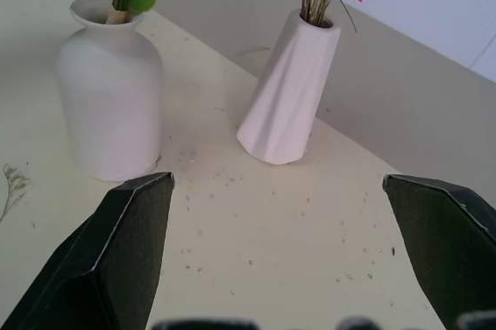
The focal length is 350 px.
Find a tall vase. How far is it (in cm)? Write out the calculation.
Pixel: (275, 129)
Opposite edges: (261, 77), (319, 100)
Apparent span = √((319 − 261)² + (100 − 77)²) = 62 px
True span ≈ 5.8 cm
Distance from the camera = focal length × true span ÷ apparent span = 350 × 5.8 ÷ 62 = 32.7 cm
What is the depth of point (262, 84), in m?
0.320
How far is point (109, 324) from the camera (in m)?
0.062
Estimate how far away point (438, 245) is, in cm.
7.8
